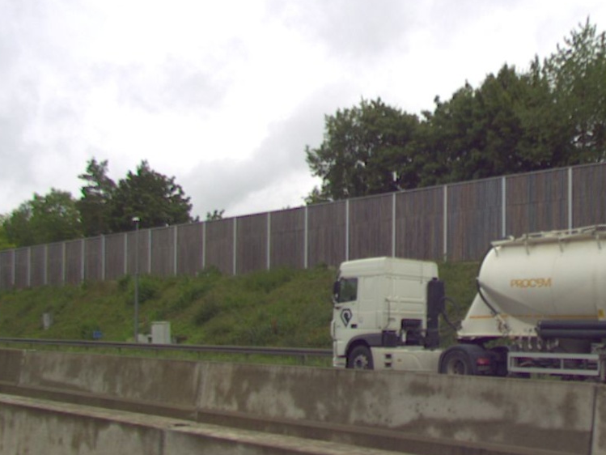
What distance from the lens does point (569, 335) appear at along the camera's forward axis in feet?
58.6

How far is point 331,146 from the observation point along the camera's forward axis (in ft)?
176

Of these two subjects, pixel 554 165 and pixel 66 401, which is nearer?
pixel 66 401

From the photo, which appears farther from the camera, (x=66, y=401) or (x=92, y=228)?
(x=92, y=228)

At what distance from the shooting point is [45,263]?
8368cm

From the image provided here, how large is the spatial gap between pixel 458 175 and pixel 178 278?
27867 mm

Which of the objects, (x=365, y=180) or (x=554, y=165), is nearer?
(x=554, y=165)

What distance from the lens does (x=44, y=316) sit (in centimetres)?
6683

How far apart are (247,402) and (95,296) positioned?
197 ft

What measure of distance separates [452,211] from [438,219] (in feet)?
3.25

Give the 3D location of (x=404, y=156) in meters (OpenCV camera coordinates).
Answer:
(5.99, -4.05, 47.76)

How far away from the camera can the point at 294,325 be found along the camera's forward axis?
43145mm

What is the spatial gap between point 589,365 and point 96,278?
62.7m

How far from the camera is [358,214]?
4946 centimetres

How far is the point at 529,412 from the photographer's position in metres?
7.06

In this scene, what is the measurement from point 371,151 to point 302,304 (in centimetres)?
1113

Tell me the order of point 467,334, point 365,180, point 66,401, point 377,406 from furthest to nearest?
point 365,180, point 467,334, point 66,401, point 377,406

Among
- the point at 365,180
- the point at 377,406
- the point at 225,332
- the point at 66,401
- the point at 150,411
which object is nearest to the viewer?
the point at 377,406

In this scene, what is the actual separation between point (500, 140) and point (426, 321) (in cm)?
2450

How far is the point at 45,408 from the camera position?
46.4ft

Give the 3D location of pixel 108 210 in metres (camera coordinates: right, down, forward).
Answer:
(-17.69, -1.37, 79.33)

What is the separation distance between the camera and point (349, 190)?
60147 millimetres

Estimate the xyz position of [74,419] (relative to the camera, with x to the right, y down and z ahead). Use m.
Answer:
(-3.33, 2.79, 12.43)
